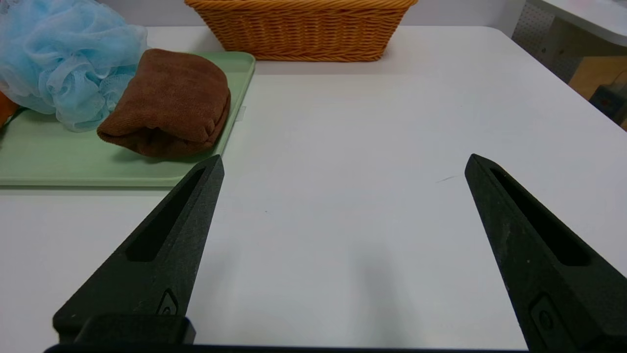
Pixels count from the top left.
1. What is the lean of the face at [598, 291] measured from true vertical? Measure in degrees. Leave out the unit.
79
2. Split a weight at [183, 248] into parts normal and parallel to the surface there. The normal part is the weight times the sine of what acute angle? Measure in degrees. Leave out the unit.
3
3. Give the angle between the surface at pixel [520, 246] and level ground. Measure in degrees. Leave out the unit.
88
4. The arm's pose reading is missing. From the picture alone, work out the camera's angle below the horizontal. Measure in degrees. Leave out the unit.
42
